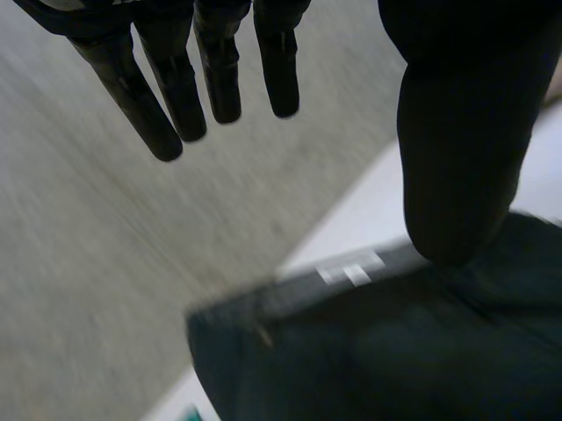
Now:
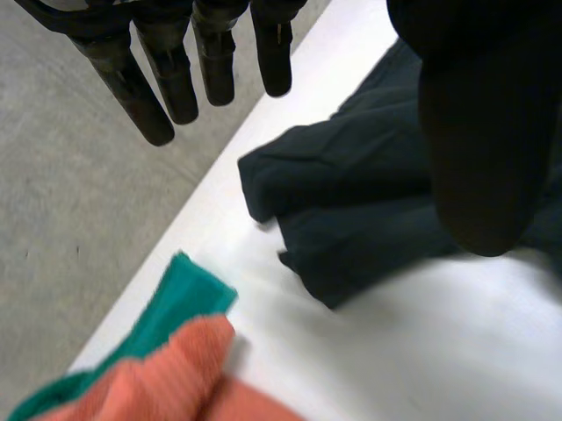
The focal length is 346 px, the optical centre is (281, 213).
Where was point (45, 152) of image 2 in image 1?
[109, 288]
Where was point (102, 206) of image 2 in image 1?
[143, 338]
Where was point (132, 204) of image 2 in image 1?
[168, 338]
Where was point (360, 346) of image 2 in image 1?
out of view
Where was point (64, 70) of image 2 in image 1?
[139, 224]
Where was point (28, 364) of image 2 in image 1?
out of view
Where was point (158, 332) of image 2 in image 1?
out of view
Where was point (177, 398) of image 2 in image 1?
out of view
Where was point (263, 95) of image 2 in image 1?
[302, 245]
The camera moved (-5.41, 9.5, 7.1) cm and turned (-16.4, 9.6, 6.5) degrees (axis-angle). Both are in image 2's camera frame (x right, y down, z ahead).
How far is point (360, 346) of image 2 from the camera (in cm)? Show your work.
Match in image 1: out of view, so can't triangulate
Estimated depth ≈ 22.4 cm
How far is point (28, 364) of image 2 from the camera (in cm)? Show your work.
Match in image 1: out of view, so can't triangulate
Estimated depth ≈ 51.2 cm
